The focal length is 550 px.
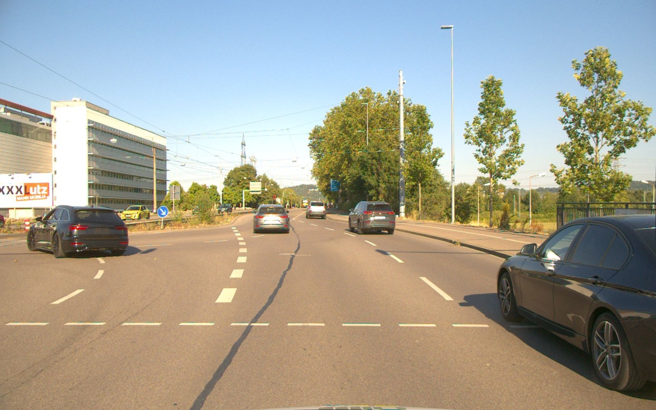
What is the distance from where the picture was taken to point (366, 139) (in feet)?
209

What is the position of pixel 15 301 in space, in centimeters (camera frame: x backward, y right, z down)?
(-887, -511, 153)

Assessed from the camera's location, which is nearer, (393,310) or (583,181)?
(393,310)

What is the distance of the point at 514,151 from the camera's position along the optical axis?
31481 mm

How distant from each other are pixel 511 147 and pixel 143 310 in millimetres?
26999

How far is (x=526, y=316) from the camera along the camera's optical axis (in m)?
6.92

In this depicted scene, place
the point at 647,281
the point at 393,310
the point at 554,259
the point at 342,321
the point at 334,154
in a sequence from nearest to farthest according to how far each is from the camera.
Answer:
the point at 647,281 < the point at 554,259 < the point at 342,321 < the point at 393,310 < the point at 334,154

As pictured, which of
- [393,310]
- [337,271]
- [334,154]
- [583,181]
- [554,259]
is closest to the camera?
[554,259]

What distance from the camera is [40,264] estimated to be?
47.3 feet

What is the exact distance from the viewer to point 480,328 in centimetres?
691

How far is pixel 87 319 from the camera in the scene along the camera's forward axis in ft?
24.7

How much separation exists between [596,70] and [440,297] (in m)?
16.2

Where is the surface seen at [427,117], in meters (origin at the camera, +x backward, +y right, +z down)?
(-44.29, 7.55, -6.47)

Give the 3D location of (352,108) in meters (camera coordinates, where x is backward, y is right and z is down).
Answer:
(-63.95, 2.20, -10.24)

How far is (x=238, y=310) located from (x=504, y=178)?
1070 inches

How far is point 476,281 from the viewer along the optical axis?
36.6 ft

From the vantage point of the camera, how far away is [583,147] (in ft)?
71.9

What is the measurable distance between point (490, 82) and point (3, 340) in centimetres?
2999

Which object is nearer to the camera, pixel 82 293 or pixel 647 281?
pixel 647 281

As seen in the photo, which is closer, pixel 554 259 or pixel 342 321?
pixel 554 259

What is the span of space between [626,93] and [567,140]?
10.1 feet

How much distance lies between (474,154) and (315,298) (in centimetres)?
2502

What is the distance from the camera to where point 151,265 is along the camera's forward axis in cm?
1386
